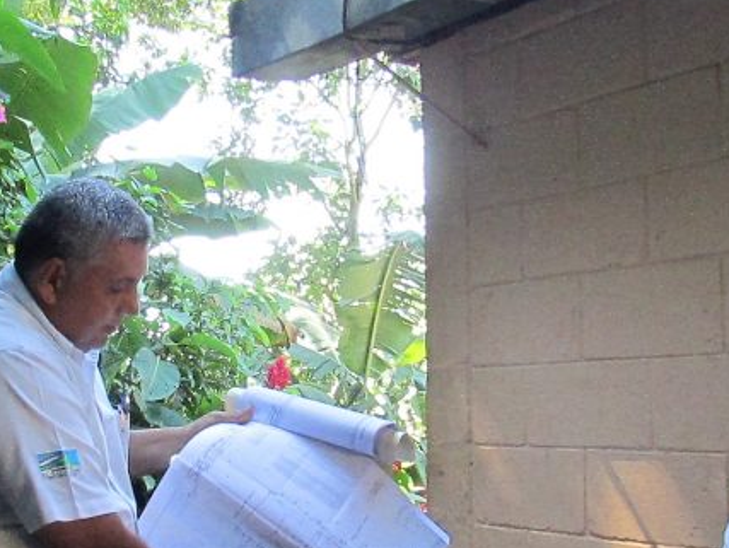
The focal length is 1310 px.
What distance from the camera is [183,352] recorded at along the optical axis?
6.02 m

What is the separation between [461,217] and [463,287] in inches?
7.7

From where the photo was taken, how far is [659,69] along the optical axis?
10.3 ft

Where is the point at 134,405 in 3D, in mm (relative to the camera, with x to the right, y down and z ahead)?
(-993, 566, 5564)

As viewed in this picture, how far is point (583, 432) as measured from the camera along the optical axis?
10.7 feet

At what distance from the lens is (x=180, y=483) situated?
251 cm

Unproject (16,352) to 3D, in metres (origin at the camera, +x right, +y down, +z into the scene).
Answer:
(-0.60, 0.13, 2.20)

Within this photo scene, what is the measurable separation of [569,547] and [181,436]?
42.4 inches

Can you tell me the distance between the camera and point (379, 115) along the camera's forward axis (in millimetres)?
13429

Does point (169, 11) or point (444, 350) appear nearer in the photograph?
point (444, 350)

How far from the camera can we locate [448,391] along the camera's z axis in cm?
366

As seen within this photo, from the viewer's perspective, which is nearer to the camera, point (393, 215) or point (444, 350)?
point (444, 350)

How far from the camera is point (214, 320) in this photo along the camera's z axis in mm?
6170

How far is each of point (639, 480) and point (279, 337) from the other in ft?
13.7

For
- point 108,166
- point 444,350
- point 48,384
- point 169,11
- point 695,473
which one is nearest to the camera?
point 48,384

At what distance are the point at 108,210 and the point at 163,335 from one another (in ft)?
11.7

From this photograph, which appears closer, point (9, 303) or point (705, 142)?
point (9, 303)

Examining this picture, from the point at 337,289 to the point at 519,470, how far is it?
2740 mm

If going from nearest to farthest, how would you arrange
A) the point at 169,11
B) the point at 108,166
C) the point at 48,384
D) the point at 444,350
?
the point at 48,384, the point at 444,350, the point at 108,166, the point at 169,11

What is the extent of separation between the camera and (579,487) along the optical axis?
3.26 meters

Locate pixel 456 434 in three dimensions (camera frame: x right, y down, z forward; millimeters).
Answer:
(251, 442, 3617)

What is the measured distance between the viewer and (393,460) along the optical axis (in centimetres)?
239

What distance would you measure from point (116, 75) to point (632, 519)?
10921 mm
